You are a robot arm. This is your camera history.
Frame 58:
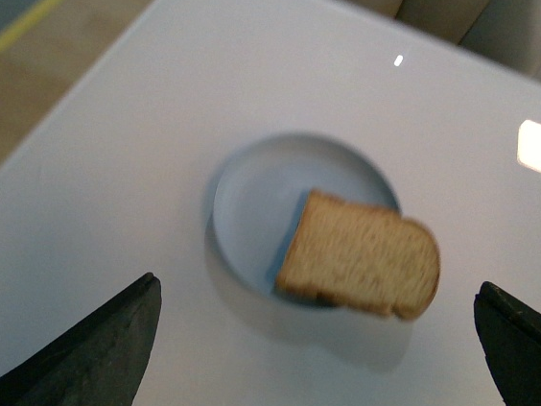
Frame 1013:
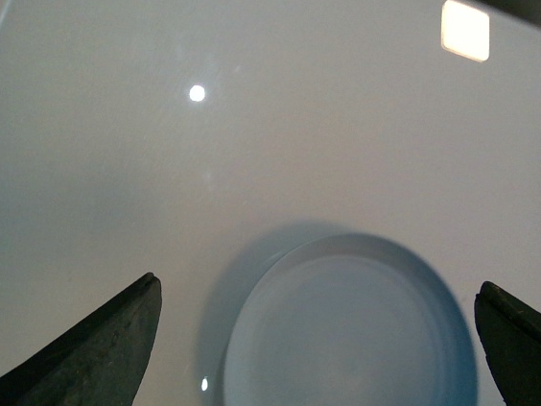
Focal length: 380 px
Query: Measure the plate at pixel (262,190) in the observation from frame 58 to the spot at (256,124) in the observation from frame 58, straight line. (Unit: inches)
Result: approx. 3.8 in
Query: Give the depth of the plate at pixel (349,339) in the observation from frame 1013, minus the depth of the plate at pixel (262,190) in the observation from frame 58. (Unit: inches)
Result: -4.8 in
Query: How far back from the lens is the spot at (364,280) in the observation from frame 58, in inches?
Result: approx. 13.8 in
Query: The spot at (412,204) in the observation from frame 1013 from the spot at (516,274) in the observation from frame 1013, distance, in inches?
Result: approx. 5.0 in
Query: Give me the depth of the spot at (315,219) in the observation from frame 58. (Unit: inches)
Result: approx. 15.1 in
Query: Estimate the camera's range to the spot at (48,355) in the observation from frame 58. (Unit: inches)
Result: approx. 2.7 in
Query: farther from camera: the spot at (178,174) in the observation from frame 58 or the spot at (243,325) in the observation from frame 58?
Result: the spot at (178,174) in the observation from frame 58
